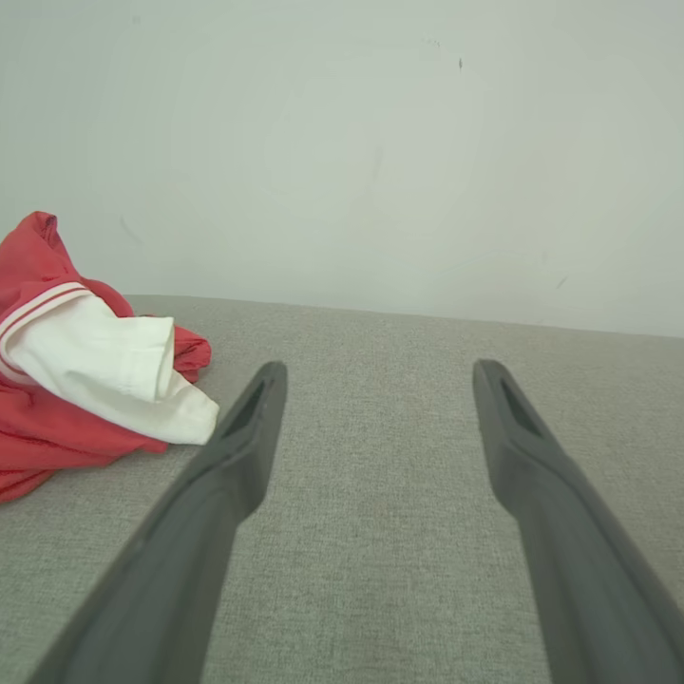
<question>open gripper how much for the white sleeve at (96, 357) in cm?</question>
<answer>5.7 centimetres.</answer>
